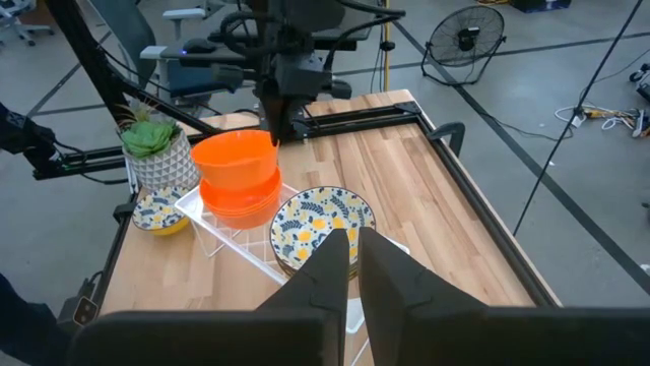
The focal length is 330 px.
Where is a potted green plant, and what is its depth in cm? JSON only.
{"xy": [156, 147], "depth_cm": 67.4}
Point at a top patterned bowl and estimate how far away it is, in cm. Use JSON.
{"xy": [326, 208], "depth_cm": 43.1}
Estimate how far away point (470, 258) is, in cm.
59.4
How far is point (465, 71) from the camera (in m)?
2.894
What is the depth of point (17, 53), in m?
3.854
